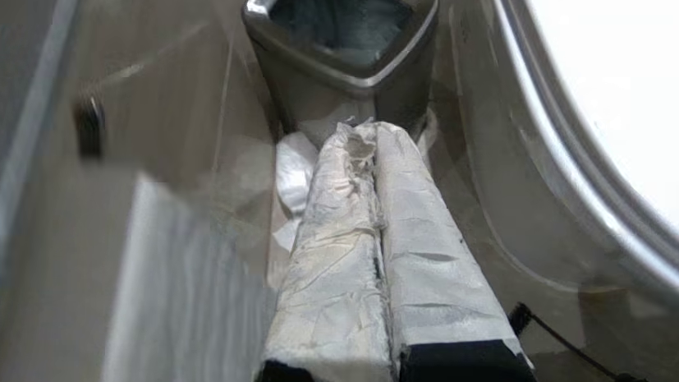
Which has the lower depth value, the spot at (57, 306) or the spot at (676, 1)?
the spot at (57, 306)
What is the direct line distance between the spot at (526, 92) and the spot at (57, 306), in centimeters?
39.6 cm
Looking at this photo, is the spot at (526, 92) or the spot at (550, 347) farther from where the picture was taken?
the spot at (550, 347)
Depth estimate for the spot at (91, 147), please. Report lengths in centimeters.
24.4 cm
ok so the spot at (424, 117) and the spot at (676, 128), which one is further away from the camera in this shot
the spot at (424, 117)
what is distance between the spot at (676, 1) and the spot at (424, 117)
Report lengths in centimeters.
48.6 cm
Compute the norm of the vector from the spot at (91, 147) to the spot at (550, 347). Report lengths in centimeters.
73.1 cm
